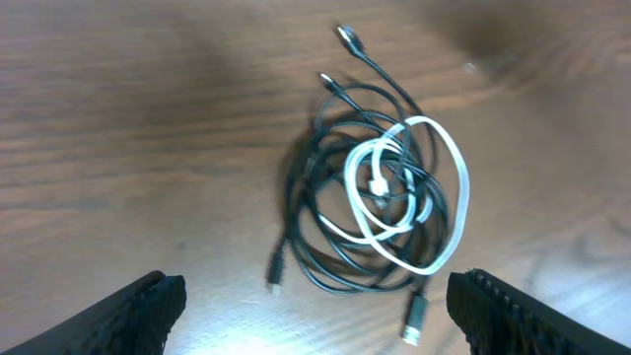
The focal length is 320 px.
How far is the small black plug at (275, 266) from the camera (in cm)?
25.0
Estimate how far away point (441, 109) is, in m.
0.338
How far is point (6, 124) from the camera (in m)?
0.216
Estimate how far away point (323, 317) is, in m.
0.262
